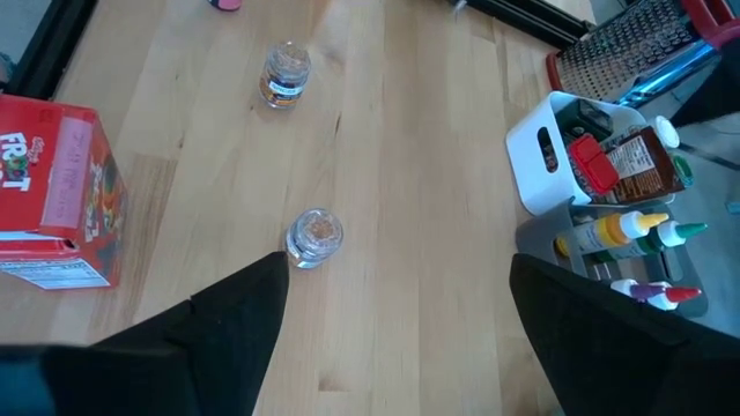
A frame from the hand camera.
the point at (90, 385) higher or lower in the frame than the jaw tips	lower
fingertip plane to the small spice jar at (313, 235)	6.4 inches
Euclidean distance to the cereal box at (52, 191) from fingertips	6.4 inches
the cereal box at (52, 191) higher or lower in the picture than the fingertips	higher
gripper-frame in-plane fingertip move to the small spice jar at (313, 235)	2.0 inches left / 2.6 inches down
